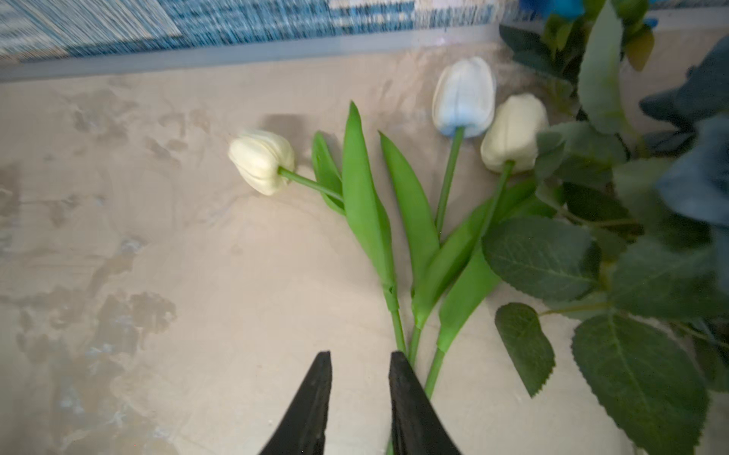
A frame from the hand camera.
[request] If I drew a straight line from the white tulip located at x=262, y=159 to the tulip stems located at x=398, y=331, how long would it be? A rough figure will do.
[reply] 13cm.
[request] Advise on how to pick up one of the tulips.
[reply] Grip the stem gently, avoiding the petals.
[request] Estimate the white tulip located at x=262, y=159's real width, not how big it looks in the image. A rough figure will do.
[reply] 4cm.
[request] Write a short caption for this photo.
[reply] Gripper above tulips and blue flowers
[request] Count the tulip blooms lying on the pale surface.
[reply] There are three tulip blooms.
